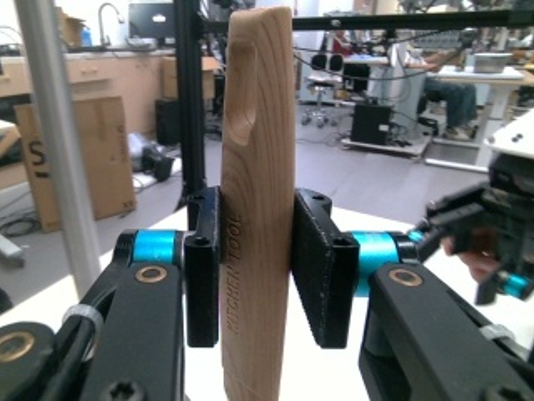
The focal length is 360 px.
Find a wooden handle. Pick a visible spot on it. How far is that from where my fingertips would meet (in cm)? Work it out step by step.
Where the fingertips would meet: at (251, 224), depth ≈ 11.4 cm
Wooden handle: at (257, 121), depth ≈ 8.5 cm
Ahead = object depth − fingertip depth = 8.5 − 11.4 = -2.9 cm
Right of the fingertips ≈ -0.1 cm
Down from the fingertips ≈ -2.6 cm
Distance = √(ahead² + right² + down²) = √((-2.9)² + (-0.1)² + (-2.6)²) = 3.9 cm
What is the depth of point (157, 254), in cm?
8.1
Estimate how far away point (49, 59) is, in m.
0.172
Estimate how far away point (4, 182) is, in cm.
243.8
